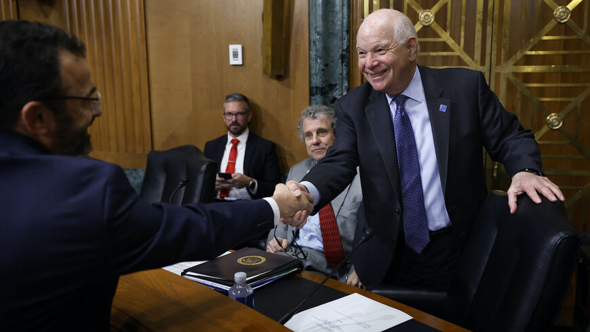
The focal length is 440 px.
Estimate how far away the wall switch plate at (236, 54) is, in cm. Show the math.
Opposite edges: (235, 44), (235, 65)
True size ≈ 17.5 cm
Apparent size = 65 − 44 = 21 px
Depth = focal length × true size / apparent size = 440 × 17.5 / 21 = 366.7 cm
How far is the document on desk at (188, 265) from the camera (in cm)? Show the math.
Opposite edges: (165, 270), (231, 252)
True size ≈ 26.1 cm
Apparent size = √((231 − 165)² + (270 − 252)²) = 68 px
Depth = focal length × true size / apparent size = 440 × 26.1 / 68 = 168.9 cm
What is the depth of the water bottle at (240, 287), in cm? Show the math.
Opposite edges: (243, 271), (243, 304)
True size ≈ 9.7 cm
Apparent size = 304 − 271 = 33 px
Depth = focal length × true size / apparent size = 440 × 9.7 / 33 = 129.3 cm
